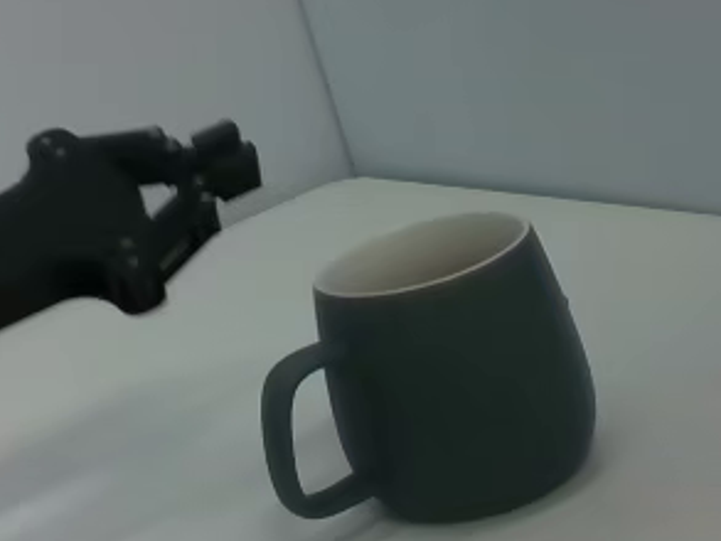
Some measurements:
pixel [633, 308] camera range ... 65.9 cm
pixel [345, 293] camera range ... 50.7 cm
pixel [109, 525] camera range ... 60.1 cm
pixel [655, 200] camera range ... 77.0 cm
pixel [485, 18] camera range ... 82.4 cm
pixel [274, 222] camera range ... 97.1 cm
